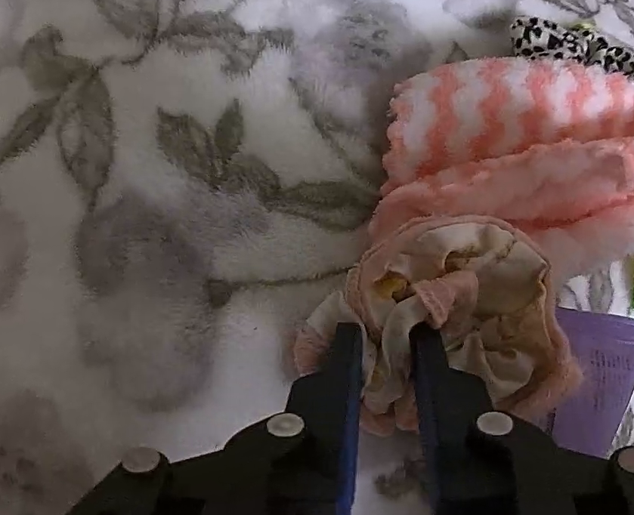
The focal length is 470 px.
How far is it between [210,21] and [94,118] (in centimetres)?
5.4

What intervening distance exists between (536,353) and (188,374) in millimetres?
101

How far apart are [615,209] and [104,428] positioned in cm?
18.1

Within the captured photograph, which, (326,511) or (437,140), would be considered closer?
(326,511)

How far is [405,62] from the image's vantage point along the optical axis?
0.166 m

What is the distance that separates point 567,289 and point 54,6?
9.07 inches

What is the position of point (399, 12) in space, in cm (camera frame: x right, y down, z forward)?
(3.2, -10.1, 17.0)

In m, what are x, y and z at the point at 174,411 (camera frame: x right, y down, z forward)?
(-0.043, 0.045, 0.127)

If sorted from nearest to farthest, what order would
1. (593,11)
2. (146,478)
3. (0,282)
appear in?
(146,478) → (0,282) → (593,11)

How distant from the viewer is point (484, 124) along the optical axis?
0.465ft

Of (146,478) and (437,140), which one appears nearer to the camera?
(146,478)

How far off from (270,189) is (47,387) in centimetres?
9.4

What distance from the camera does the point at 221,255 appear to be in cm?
13.8

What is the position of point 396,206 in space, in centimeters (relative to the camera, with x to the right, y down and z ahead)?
(2.4, -1.5, 13.6)

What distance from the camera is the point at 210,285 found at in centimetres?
13.6

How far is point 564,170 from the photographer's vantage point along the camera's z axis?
0.412 feet

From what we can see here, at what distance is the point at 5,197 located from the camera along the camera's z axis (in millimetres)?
121

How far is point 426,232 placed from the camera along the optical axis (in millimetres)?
118

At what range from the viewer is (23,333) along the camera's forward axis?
118mm

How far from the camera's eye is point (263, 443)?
0.256ft

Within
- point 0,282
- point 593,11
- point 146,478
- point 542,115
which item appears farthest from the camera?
point 593,11

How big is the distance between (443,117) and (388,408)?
0.093 meters

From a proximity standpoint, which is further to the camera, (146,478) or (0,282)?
(0,282)
